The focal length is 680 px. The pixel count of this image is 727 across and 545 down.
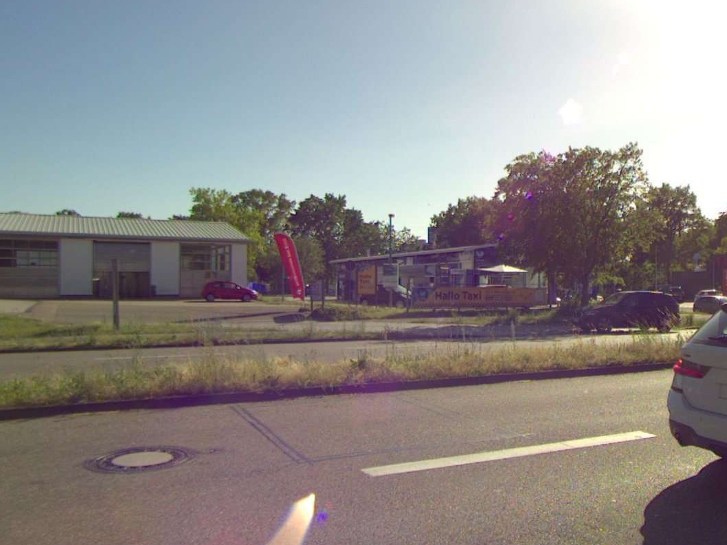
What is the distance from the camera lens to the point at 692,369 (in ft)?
15.6

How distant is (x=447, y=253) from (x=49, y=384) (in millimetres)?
42283

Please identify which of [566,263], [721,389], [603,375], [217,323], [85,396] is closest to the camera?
[721,389]

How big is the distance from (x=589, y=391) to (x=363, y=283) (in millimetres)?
28331

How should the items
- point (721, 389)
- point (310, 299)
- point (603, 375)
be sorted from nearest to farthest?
1. point (721, 389)
2. point (603, 375)
3. point (310, 299)

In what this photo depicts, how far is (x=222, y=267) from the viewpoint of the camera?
2273 inches

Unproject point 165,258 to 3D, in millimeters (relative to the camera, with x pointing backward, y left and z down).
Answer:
(-55897, 15115, -1074)

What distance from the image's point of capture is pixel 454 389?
29.2 feet

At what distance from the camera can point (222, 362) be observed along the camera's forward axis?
29.9ft

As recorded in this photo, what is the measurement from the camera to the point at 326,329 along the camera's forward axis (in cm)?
2258

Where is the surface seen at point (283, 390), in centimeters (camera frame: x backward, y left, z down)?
(-875, 96, 142)

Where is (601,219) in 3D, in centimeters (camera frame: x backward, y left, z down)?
(-3167, -1156, -250)

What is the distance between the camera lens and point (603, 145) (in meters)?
33.0

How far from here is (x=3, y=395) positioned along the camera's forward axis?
8.00 metres

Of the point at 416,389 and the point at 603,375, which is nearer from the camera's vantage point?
the point at 416,389

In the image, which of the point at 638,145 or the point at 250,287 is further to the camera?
the point at 250,287

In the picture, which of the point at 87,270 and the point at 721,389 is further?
the point at 87,270

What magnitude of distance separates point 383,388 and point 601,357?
4.18 meters

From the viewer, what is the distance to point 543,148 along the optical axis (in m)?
33.6

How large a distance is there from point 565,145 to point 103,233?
119 ft

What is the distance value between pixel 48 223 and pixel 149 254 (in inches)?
286

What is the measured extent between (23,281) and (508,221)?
121 feet

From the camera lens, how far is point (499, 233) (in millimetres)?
32462
